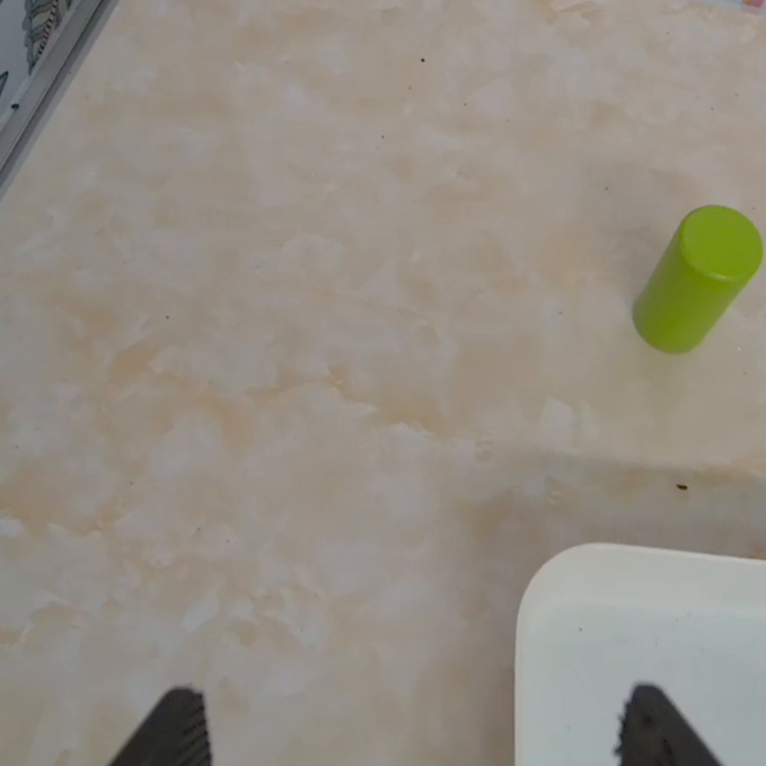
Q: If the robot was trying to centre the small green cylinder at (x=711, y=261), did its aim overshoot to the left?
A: Yes
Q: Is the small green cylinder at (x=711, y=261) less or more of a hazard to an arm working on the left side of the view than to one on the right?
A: Less
